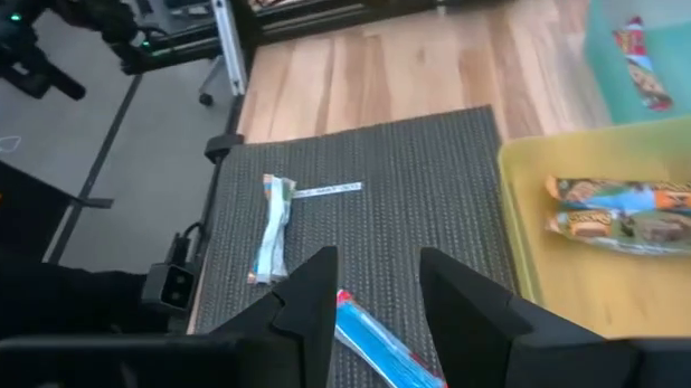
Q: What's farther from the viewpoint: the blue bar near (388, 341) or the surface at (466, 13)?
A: surface at (466, 13)
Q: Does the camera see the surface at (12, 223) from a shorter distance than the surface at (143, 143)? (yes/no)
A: Yes.
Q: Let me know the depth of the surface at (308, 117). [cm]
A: 50.8
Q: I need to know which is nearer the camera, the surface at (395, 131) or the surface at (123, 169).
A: surface at (395, 131)
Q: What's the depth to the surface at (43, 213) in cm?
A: 166.8
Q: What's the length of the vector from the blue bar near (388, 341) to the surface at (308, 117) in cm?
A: 31.5
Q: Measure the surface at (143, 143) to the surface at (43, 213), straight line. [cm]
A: 55.3
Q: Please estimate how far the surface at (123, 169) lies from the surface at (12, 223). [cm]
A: 50.1
